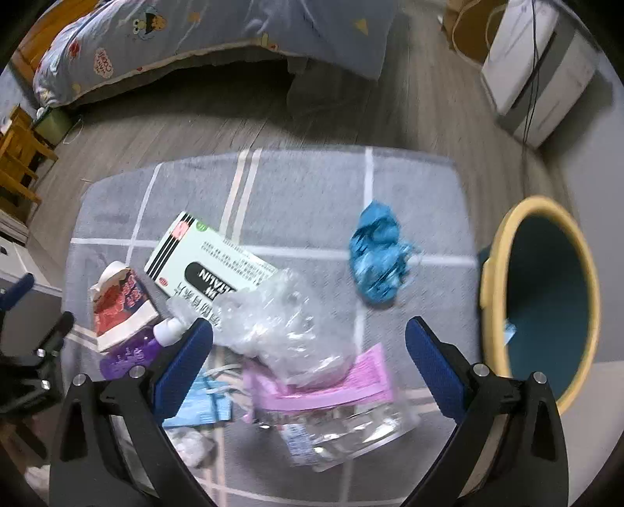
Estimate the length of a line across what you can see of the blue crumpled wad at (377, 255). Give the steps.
True size ≈ 5.0 cm
Edge pixels: (349, 243), (406, 268)
Size in pixels = √((406 − 349)² + (268 − 243)²) = 62 px
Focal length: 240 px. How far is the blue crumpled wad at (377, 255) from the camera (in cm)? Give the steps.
Depth = focal length × true size / size in pixels = 240 × 5.0 / 62 = 19.4 cm
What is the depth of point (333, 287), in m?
0.196
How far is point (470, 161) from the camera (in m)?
0.505
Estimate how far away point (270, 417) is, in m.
0.151
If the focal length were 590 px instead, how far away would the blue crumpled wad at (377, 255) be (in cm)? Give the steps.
Depth = focal length × true size / size in pixels = 590 × 5.0 / 62 = 47.6 cm
